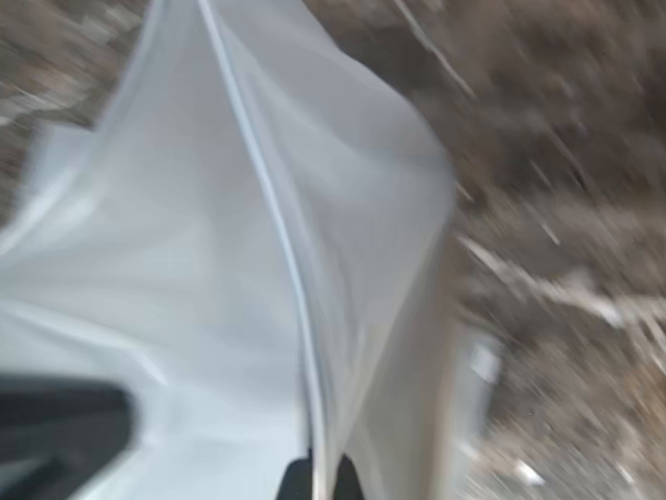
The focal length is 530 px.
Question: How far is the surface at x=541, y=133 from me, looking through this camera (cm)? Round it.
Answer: Somewhere near 27cm.

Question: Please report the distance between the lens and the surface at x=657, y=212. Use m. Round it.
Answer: Estimated at 0.25m.

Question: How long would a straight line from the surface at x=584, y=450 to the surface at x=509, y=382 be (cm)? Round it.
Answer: Looks like 4cm.

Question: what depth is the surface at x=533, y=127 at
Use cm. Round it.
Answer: Its depth is about 27cm.

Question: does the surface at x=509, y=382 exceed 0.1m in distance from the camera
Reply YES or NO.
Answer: YES.

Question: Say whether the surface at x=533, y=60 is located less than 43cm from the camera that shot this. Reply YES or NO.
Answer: YES.

